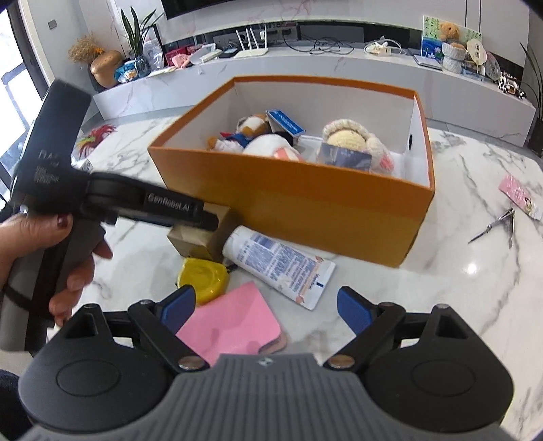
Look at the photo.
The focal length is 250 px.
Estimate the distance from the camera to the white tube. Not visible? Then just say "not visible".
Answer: Somewhere near 9.7 in.
